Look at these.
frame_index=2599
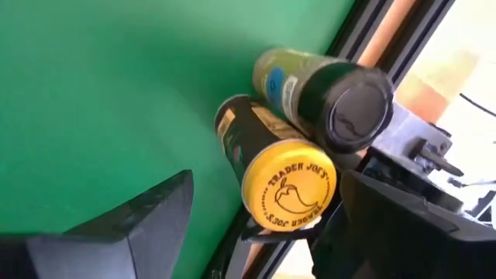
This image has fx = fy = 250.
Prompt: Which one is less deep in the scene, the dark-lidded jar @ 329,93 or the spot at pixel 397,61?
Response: The dark-lidded jar @ 329,93.

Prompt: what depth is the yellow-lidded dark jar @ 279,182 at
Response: 0.113 m.

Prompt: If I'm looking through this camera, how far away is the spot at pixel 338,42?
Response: 0.205 m.

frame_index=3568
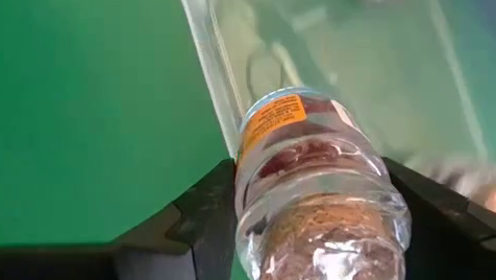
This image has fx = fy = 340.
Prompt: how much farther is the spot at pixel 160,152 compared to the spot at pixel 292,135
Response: 0.088 m.

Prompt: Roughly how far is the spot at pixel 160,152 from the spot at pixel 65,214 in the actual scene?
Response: 0.055 m.

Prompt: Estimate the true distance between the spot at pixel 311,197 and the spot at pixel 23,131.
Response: 0.161 m.

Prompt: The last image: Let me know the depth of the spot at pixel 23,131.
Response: 0.173 m.

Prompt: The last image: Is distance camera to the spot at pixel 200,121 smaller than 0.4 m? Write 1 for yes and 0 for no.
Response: 1

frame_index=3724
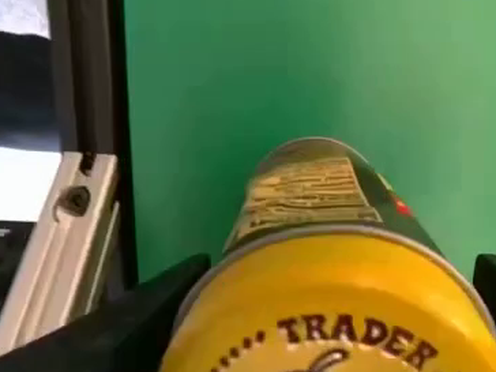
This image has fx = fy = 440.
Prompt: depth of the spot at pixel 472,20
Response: 0.136 m.

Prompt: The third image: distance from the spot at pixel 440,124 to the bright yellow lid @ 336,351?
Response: 0.117 m.

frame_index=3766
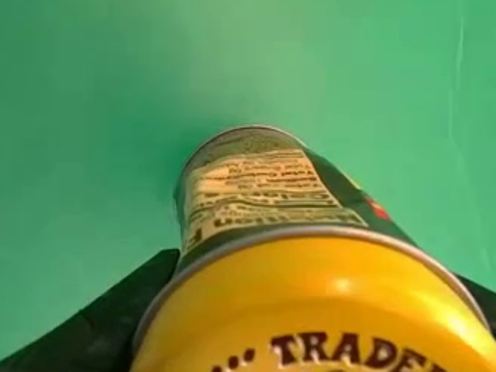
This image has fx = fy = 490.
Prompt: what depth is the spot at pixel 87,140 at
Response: 0.172 m.

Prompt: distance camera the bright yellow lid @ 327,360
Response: 0.058 m.

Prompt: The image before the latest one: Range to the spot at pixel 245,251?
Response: 0.061 m.

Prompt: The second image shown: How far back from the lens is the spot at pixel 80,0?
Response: 0.173 m.

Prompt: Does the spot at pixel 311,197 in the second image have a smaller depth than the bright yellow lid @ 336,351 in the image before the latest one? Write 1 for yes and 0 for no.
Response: 0

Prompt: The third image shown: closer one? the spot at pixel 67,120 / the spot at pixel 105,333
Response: The spot at pixel 105,333.

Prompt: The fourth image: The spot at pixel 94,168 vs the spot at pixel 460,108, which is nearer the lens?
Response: The spot at pixel 94,168.

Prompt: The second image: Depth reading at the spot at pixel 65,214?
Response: 0.173 m.

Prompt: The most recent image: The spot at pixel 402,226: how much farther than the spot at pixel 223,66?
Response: 0.027 m.

